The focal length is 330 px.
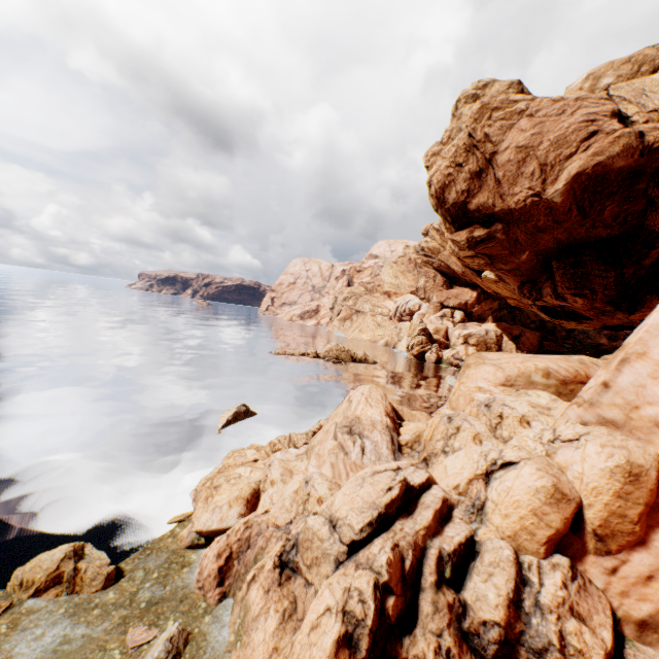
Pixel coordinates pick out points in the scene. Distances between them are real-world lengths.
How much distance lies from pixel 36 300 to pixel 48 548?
8894cm

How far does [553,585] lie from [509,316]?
75.8 m

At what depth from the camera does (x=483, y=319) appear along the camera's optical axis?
74.1 metres

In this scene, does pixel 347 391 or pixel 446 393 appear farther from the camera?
pixel 446 393

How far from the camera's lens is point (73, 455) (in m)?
15.8

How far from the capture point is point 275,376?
120 feet

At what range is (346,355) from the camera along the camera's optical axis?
52.0m

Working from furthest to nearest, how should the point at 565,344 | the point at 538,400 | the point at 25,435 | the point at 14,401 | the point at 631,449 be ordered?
the point at 565,344 → the point at 14,401 → the point at 25,435 → the point at 538,400 → the point at 631,449

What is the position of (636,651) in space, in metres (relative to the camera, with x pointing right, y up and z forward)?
(5.75, -6.02, 6.16)

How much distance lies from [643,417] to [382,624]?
22.1 ft

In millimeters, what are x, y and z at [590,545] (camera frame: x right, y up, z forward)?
(5338, -4411, 6738)

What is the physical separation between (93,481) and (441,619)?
48.3 ft

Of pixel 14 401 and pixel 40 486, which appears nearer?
pixel 40 486

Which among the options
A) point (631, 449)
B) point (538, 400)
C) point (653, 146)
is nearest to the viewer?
point (631, 449)

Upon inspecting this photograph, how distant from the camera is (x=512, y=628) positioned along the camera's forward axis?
19.7 ft

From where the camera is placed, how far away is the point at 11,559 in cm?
995

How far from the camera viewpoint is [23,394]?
21984mm

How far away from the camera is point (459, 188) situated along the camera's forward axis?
36531 millimetres

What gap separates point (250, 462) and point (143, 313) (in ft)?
260

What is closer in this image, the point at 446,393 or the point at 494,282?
the point at 446,393

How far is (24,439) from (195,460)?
866cm

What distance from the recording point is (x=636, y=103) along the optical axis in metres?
29.0

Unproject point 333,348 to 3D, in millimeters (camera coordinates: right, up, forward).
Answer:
(568, -3004, 51969)
